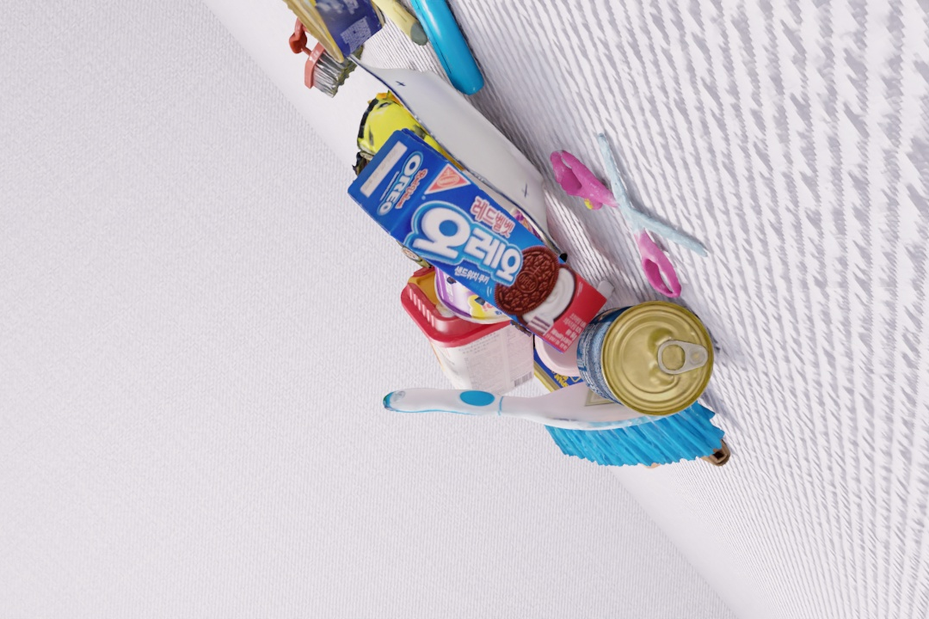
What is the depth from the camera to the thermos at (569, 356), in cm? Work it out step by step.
Opposite edges: (602, 280), (565, 376)
Real size across the view ≈ 9.4 cm
Apparent size = √((602 - 565)² + (376 - 280)²) = 103 px
Focal length ≈ 790 px
Depth = focal length × real size / apparent size = 790 × 9.4 / 103 = 72.1 cm
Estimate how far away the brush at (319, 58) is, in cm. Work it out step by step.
Opposite edges: (288, 39), (344, 83)
Real size across the view ≈ 7.4 cm
Apparent size = √((344 - 288)² + (83 - 39)²) = 71 px
Depth = focal length × real size / apparent size = 790 × 7.4 / 71 = 82.3 cm
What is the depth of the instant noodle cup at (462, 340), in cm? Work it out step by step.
Opposite edges: (401, 291), (530, 380)
Real size across the view ≈ 15.4 cm
Apparent size = √((530 - 401)² + (380 - 291)²) = 157 px
Depth = focal length × real size / apparent size = 790 × 15.4 / 157 = 77.5 cm
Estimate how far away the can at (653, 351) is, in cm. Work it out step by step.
Opposite edges: (577, 358), (713, 358)
Real size across the view ≈ 9.7 cm
Apparent size = 713 - 577 = 136 px
Depth = focal length × real size / apparent size = 790 × 9.7 / 136 = 56.3 cm
